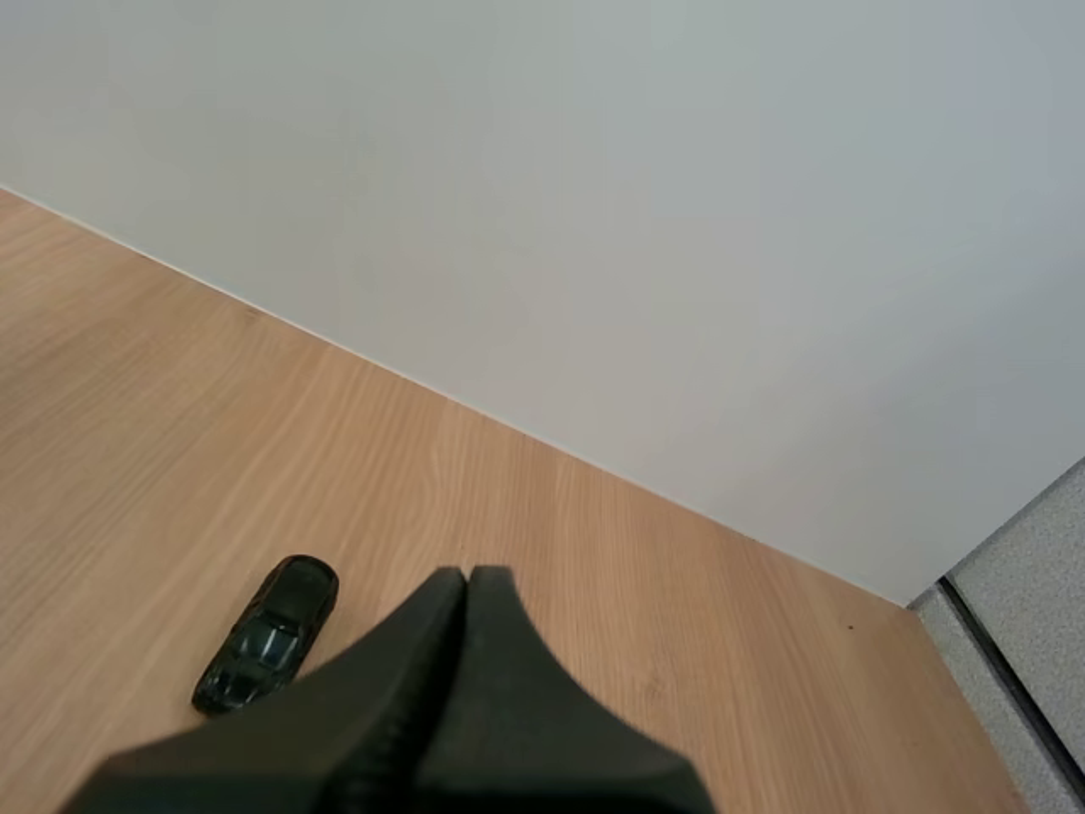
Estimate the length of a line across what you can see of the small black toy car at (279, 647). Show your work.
True span ≈ 2.7 cm
Edge pixels: (237, 621), (302, 662)
Span in the image = √((302 − 237)² + (662 − 621)²) = 77 px
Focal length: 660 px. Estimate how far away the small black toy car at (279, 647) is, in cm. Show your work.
Distance = focal length × true span / span in the image = 660 × 2.7 / 77 = 23.1 cm
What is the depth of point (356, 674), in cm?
7.2
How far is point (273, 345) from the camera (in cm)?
39.1
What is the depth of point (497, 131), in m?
0.351
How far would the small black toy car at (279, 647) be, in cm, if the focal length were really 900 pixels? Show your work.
Distance = focal length × true span / span in the image = 900 × 2.7 / 77 = 31.6 cm
